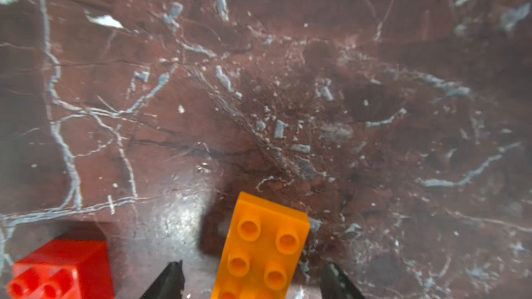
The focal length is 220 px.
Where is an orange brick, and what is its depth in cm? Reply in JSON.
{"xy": [270, 228], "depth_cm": 9.3}
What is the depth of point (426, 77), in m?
0.087
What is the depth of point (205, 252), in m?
0.110
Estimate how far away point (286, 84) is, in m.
0.094
